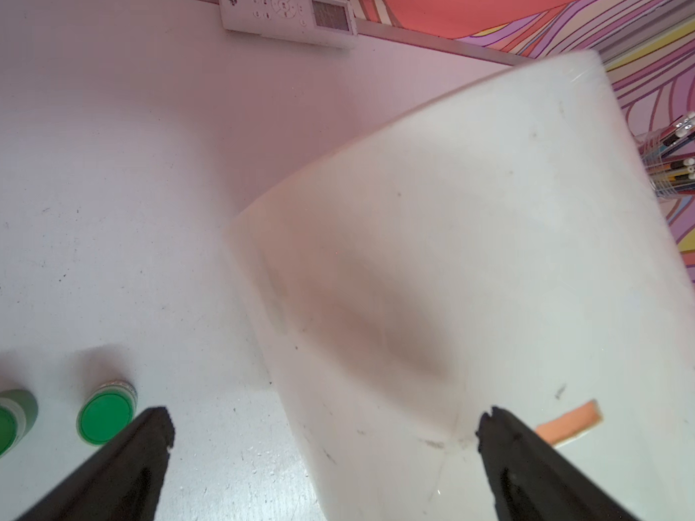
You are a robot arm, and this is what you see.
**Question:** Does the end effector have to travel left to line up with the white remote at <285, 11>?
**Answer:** Yes.

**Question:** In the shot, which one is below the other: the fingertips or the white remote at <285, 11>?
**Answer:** The fingertips.

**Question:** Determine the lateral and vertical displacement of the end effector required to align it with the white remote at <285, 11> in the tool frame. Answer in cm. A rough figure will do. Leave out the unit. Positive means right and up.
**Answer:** (-4, 13)

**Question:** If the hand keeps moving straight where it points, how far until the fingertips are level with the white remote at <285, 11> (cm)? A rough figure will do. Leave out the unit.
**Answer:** 35

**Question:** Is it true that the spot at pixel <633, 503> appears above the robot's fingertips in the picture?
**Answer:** No.

